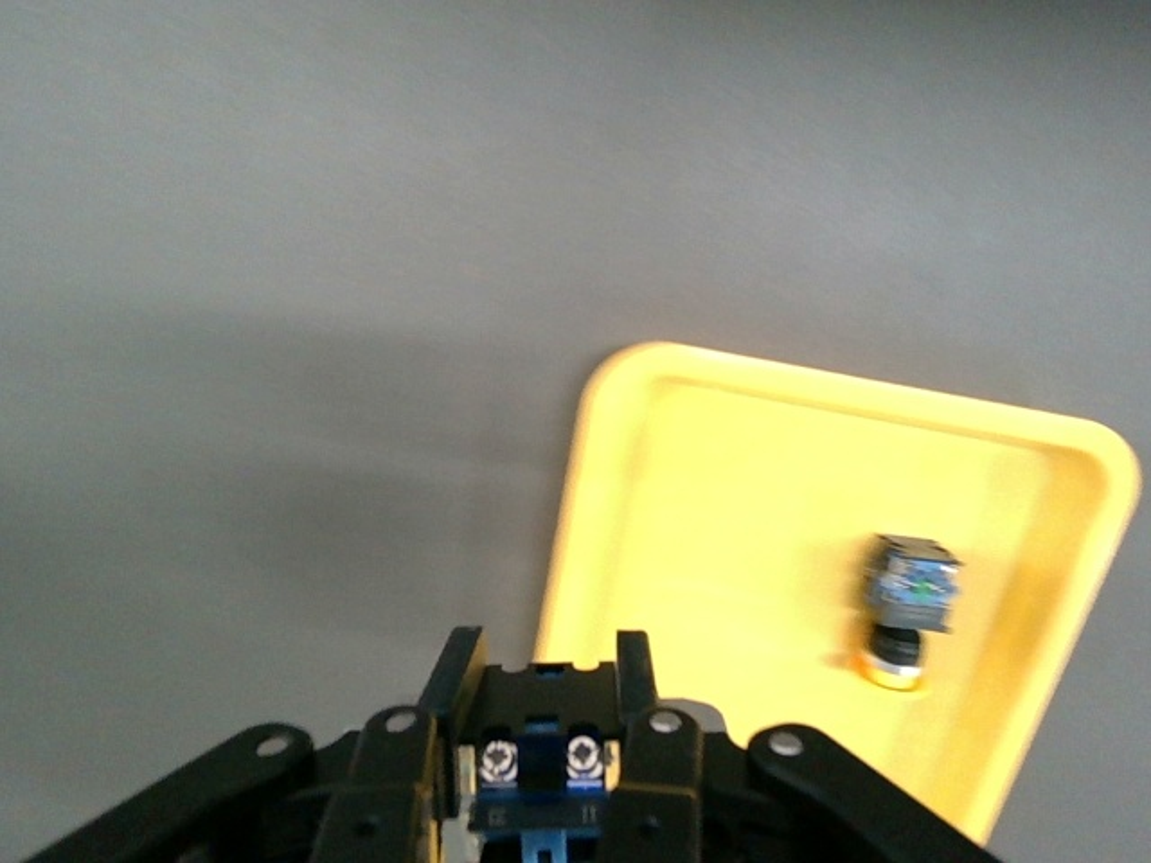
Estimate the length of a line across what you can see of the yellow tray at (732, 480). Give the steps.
Real size ≈ 27.4 cm
Opposite edges: (574, 443), (1072, 646)
Size in pixels = √((1072 - 574)² + (646 - 443)²) = 538 px
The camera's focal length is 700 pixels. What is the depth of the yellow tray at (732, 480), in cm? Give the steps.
Distance from the camera = focal length · real size / size in pixels = 700 · 27.4 / 538 = 35.7 cm
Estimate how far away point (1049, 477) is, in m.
0.352
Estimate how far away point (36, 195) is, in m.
0.337
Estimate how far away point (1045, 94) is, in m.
0.306
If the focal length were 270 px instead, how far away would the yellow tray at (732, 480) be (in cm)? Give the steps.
Distance from the camera = focal length · real size / size in pixels = 270 · 27.4 / 538 = 13.8 cm
